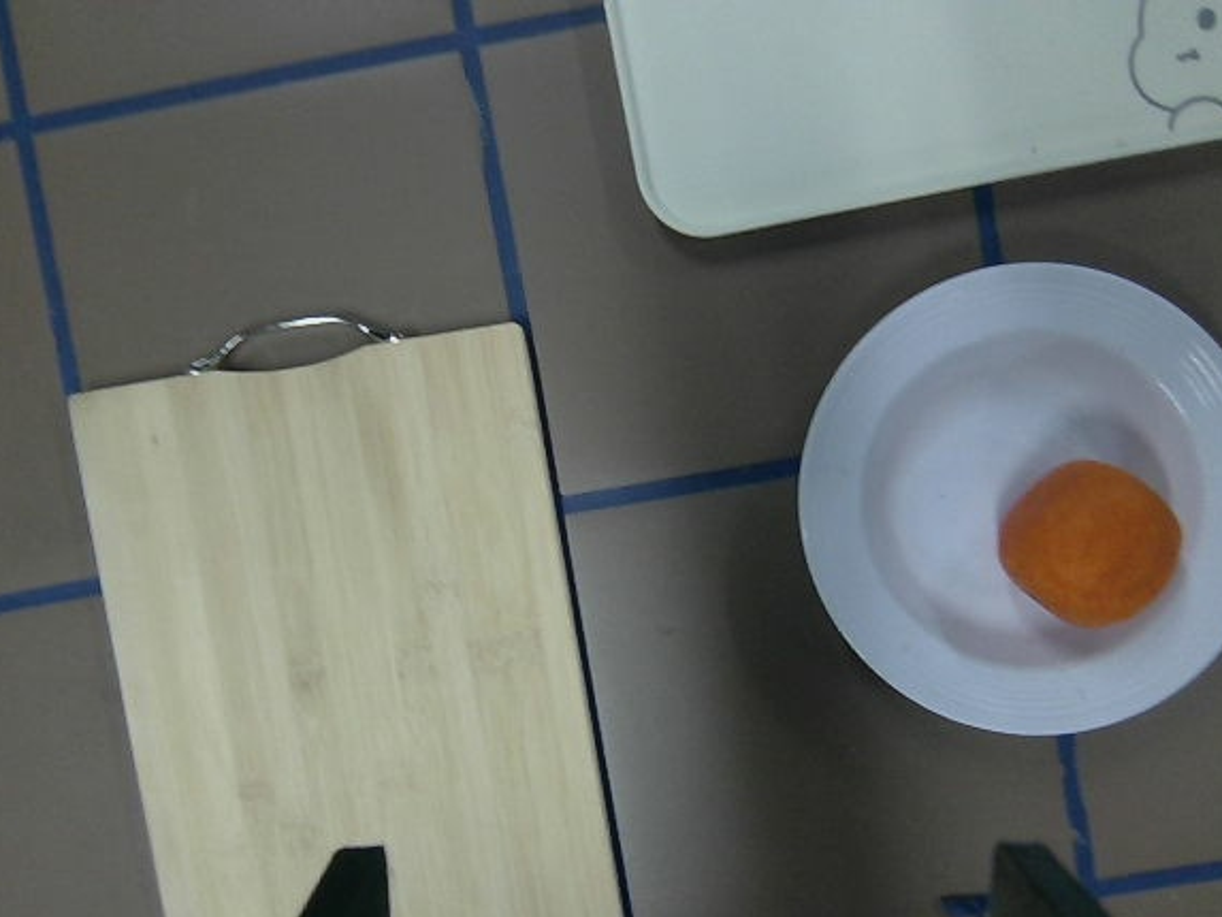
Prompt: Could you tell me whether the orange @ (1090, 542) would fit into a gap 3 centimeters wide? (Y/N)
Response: N

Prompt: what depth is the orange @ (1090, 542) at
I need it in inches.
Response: about 17.5 inches

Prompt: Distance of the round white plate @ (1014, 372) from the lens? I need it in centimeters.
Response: about 48.5 centimeters

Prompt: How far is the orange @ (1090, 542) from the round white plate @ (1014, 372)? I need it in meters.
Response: about 0.094 meters

